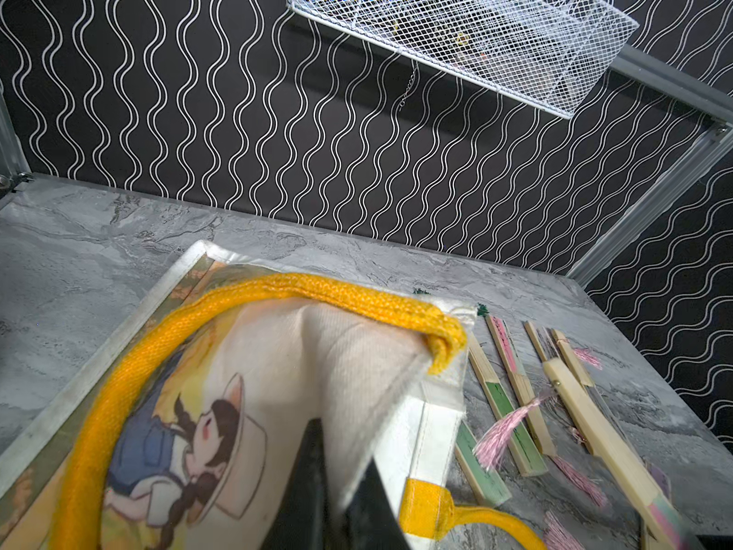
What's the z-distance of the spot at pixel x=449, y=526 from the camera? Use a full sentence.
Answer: The camera sees the spot at pixel x=449, y=526 at a depth of 31.0 cm.
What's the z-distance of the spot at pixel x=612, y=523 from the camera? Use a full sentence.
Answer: Relative to the camera, the spot at pixel x=612, y=523 sits at a depth of 39.0 cm.
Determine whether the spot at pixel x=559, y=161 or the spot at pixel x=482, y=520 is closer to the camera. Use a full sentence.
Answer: When the spot at pixel x=559, y=161 and the spot at pixel x=482, y=520 are compared by distance to the camera, the closer is the spot at pixel x=482, y=520.
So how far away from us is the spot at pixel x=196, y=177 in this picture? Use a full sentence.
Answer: Looking through the camera, the spot at pixel x=196, y=177 is about 48.5 cm away.
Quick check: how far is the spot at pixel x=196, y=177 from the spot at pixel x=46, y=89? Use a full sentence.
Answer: The spot at pixel x=196, y=177 and the spot at pixel x=46, y=89 sit about 20.8 cm from each other.
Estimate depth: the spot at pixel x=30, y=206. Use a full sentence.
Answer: The spot at pixel x=30, y=206 lies at roughly 37.2 cm from the camera.
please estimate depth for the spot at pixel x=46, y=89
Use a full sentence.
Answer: The spot at pixel x=46, y=89 sits 36.9 cm from the camera.
